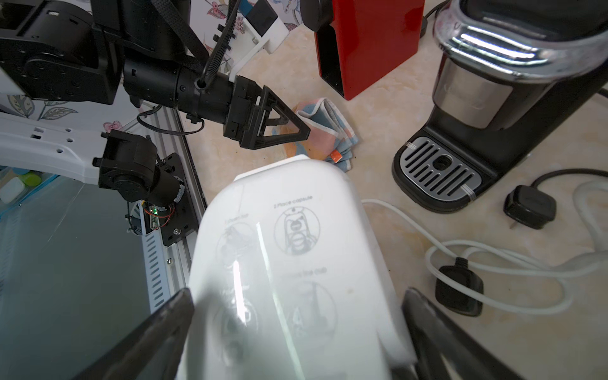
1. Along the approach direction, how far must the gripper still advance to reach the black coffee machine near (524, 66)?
8 centimetres
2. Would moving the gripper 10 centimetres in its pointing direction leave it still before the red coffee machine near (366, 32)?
Yes
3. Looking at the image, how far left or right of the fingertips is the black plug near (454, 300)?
18 centimetres right
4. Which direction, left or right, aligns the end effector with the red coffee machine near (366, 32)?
Right
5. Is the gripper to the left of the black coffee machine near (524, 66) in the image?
Yes
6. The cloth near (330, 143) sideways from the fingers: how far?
5 centimetres right
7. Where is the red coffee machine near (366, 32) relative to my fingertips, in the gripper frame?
11 centimetres right; 14 centimetres up; 36 centimetres forward
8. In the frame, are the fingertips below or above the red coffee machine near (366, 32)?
Below
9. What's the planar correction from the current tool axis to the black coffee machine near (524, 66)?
13 centimetres right; 9 centimetres up
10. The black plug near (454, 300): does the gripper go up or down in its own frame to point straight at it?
Down
